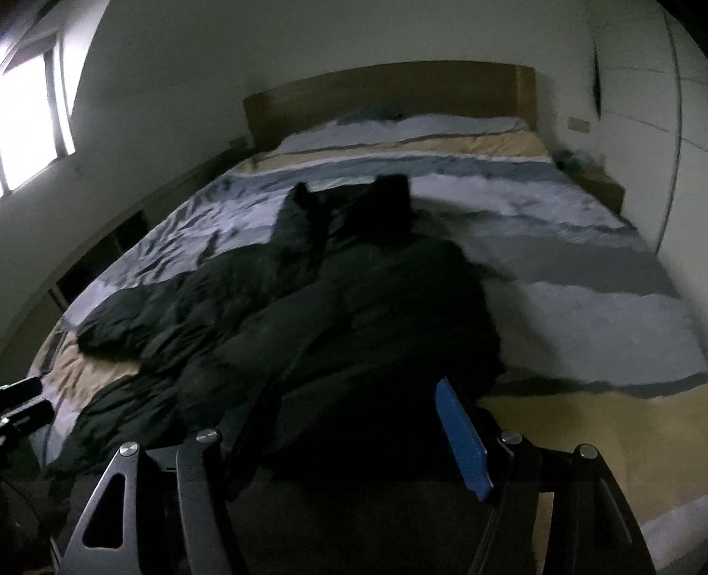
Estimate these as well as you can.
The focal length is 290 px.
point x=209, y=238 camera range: 76.4 centimetres
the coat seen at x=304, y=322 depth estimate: 25.7 centimetres
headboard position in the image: x=388, y=95
